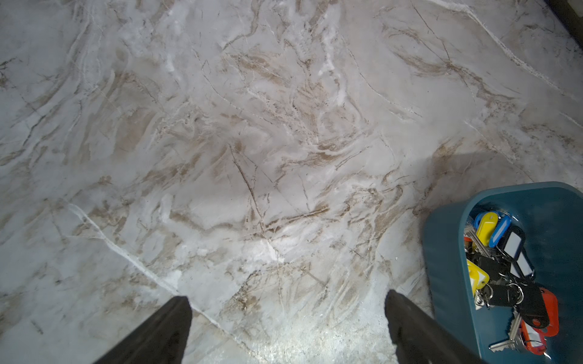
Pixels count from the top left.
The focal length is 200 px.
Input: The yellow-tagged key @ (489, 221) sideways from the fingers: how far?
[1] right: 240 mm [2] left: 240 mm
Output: [1] right: 240 mm
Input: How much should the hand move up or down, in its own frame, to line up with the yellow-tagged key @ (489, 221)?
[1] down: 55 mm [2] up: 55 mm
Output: [1] down: 55 mm
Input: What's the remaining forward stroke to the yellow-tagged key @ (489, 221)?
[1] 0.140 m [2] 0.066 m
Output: [1] 0.140 m
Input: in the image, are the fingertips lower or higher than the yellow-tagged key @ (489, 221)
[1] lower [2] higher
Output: [1] lower
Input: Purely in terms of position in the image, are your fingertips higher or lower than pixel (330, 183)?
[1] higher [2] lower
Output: [2] lower
